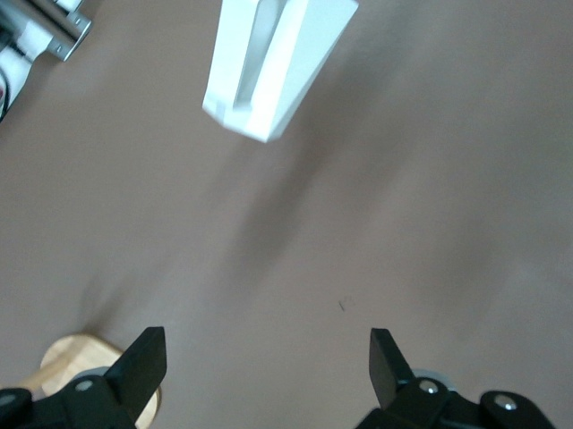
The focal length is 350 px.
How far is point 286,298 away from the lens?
608 millimetres

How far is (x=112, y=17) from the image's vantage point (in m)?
0.601

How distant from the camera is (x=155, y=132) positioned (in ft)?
1.981

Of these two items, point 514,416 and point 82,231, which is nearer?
point 514,416

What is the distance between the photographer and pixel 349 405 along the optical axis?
61.1 centimetres

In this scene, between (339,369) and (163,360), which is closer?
(163,360)

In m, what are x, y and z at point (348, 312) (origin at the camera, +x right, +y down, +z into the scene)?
(0.104, 0.165, 0.609)

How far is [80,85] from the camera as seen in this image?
602mm

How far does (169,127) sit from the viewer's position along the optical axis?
0.604 m

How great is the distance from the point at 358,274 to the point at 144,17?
586 millimetres

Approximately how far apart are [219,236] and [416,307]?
0.367 meters

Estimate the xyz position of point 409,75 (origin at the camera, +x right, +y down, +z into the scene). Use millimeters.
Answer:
(210, -251, 604)

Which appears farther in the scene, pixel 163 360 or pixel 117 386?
pixel 163 360

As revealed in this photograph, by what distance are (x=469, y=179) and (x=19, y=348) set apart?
847mm

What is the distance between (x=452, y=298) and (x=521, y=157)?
0.276 m

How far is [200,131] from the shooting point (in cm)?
60.4

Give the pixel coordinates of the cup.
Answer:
[269,63]

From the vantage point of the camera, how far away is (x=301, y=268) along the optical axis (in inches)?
23.91
